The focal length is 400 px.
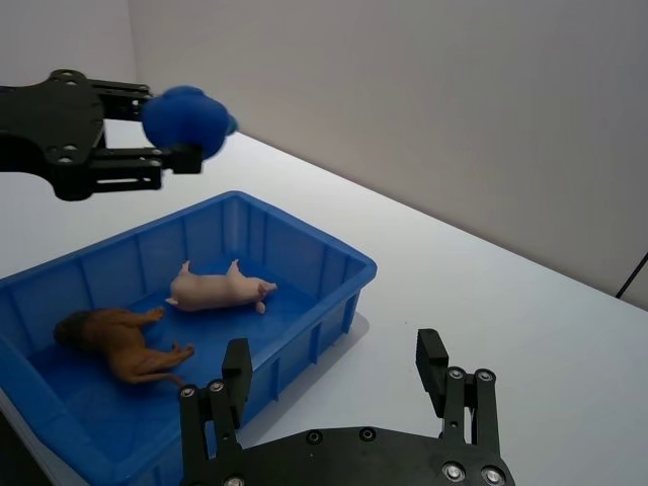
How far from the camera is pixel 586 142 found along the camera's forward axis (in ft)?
1.449

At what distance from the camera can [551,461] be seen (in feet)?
0.961

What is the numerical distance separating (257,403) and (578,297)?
39.0 cm

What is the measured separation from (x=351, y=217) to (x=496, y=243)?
0.668ft

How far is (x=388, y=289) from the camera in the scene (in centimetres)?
43.0

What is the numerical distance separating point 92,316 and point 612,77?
0.533m

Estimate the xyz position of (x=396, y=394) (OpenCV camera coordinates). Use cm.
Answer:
(6.0, 12.2, 32.1)

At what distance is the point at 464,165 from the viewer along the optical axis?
53.4 cm

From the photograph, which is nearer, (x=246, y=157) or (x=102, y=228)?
(x=102, y=228)

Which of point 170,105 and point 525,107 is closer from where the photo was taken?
point 170,105

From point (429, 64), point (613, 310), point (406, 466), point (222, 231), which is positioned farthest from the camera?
point (429, 64)

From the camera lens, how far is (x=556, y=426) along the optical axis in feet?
1.043

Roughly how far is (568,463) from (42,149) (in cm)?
39.7

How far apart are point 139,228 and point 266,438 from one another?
7.79 inches

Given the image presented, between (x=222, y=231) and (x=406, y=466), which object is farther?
(x=222, y=231)

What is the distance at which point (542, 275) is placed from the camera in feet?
1.593

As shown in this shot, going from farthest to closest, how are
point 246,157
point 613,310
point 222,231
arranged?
point 246,157 → point 613,310 → point 222,231

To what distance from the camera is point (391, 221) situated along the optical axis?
0.546 metres

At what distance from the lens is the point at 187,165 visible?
0.231 metres

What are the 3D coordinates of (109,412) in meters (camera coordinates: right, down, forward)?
(-0.147, 0.117, 0.273)

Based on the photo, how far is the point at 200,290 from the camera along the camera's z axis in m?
0.350

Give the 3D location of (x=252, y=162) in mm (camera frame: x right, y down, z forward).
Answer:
(-112, -131, 645)

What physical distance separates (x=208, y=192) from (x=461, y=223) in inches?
14.16
